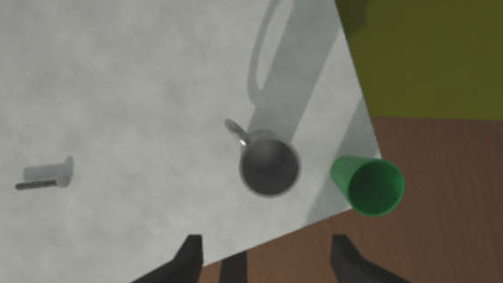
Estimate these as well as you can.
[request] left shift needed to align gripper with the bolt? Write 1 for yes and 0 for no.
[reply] 1
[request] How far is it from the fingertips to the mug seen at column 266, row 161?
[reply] Roughly 0.251 m.
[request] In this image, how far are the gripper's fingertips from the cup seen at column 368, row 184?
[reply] Roughly 0.285 m.
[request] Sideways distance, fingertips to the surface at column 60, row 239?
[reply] Left by 0.295 m.
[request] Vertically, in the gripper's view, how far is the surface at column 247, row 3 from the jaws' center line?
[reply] Up by 0.179 m.
